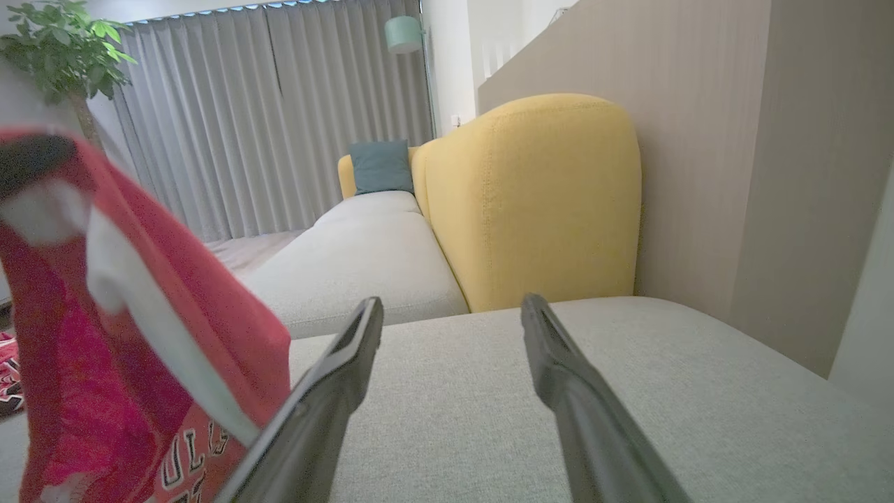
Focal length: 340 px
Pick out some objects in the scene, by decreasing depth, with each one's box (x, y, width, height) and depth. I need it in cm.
gray curtain: [116, 0, 316, 241], 330.3 cm
green floor lamp: [384, 16, 53, 121], 282.3 cm
dark teal cushion: [349, 140, 64, 55], 270.3 cm
yellow and gray sofa: [247, 94, 393, 244], 56.1 cm

